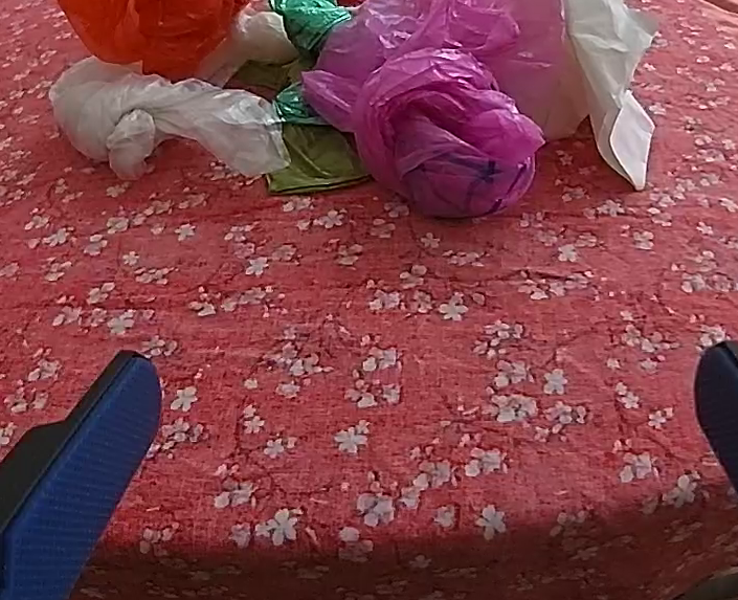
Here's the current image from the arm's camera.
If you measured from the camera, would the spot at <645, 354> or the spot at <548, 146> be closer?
The spot at <645, 354>.
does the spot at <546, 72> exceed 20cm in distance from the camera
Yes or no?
Yes.
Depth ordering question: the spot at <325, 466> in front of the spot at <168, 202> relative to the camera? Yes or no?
Yes.
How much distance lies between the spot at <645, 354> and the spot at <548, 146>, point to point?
~13.6cm.
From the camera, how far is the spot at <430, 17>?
~28.2cm.
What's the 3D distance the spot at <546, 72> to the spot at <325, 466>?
~19.8cm.
